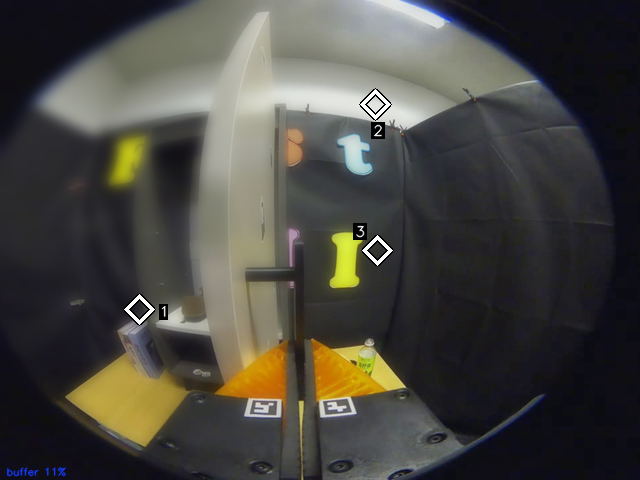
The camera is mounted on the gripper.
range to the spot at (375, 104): 105.2 cm
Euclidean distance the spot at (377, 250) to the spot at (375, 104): 99.5 cm
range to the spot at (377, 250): 106.4 cm
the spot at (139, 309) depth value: 72.6 cm
